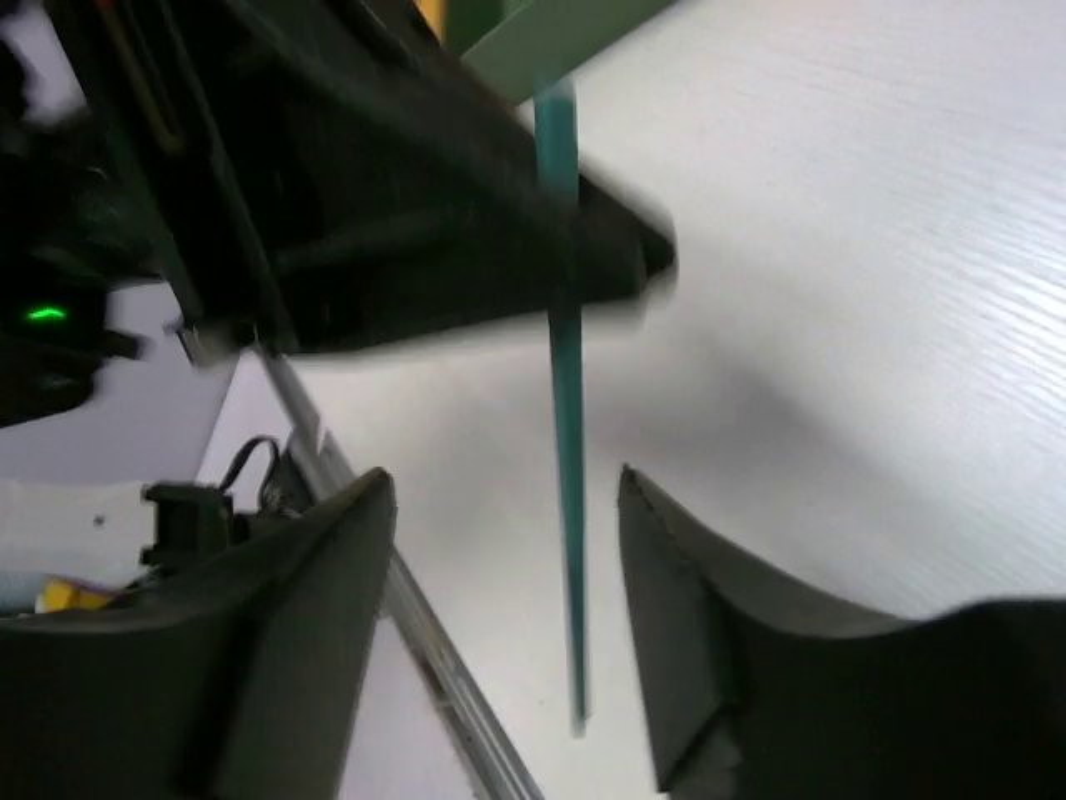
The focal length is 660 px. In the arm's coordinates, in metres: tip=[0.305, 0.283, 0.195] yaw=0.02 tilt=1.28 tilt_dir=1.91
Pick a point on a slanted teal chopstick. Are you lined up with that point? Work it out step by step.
Slanted teal chopstick: at (550, 149)
Where the gripper would land if it went straight down: (828, 529)
Error right in the image ~ 0.033 m (measured parallel to the ground, though from here the point appears left of the landing spot)
Error up in the image ~ 0.060 m
Image right, in the arm's axes = (cos(yaw), sin(yaw)) = (cos(0.02), sin(0.02)) = (1.000, 0.020)
Image up, in the arm's axes = (-sin(yaw), cos(yaw)) = (-0.020, 1.000)
Move = error right * image right + error up * image up = 0.033 * (1.000, 0.020) + 0.060 * (-0.020, 1.000) = (0.032, 0.061) m
New position = tip + move = (0.305, 0.283) + (0.032, 0.061) = (0.337, 0.344) m
Distance to move = sqrt(0.032**2 + 0.061**2) = 0.069 m
Lined up (within 0.02 m)? 0.069 >= 0.02, so no
